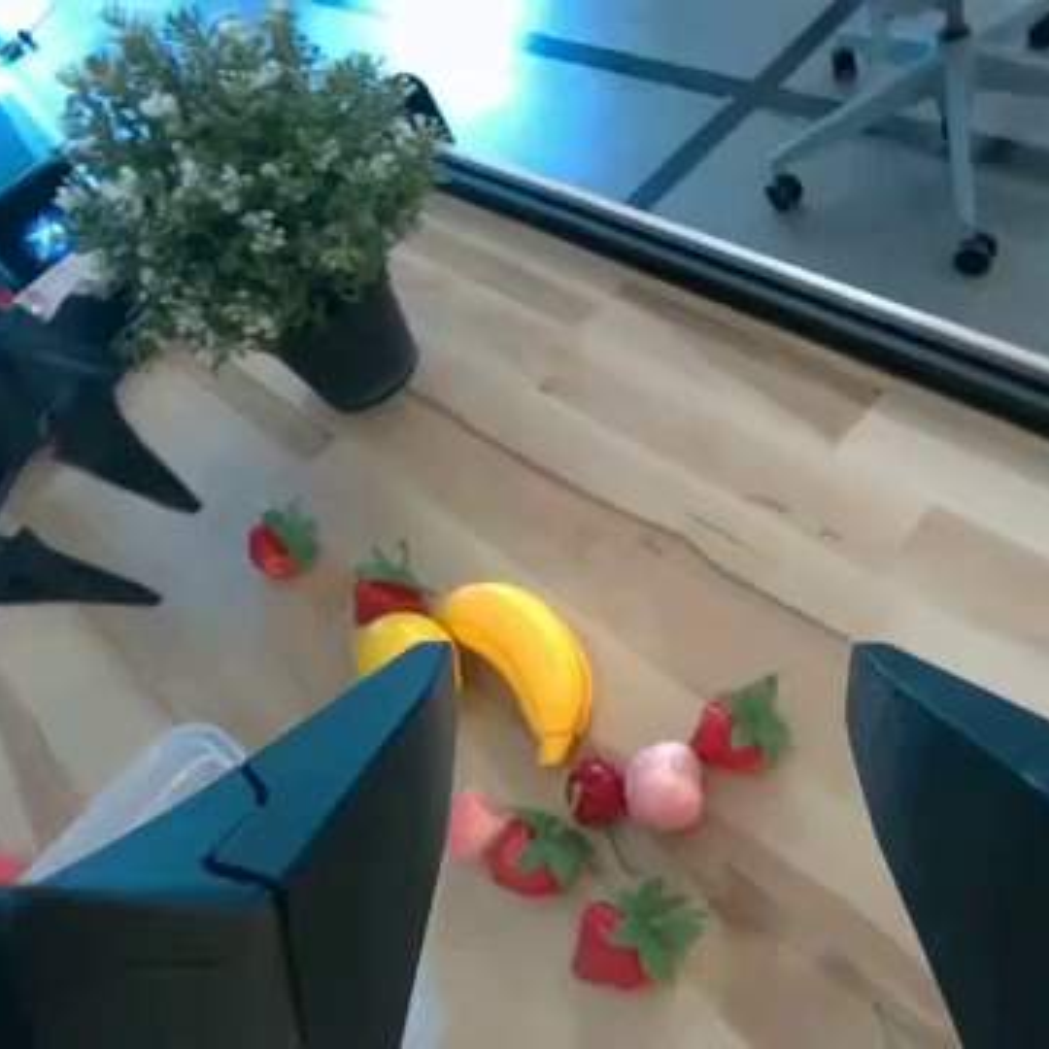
Seen in the photo, is the curved yellow banana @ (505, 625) positioned left or right of the strawberry @ (744, 732)?
left

With the gripper fingers opening to 7 cm, is the strawberry @ (744, 732) too wide to fit between them?
no

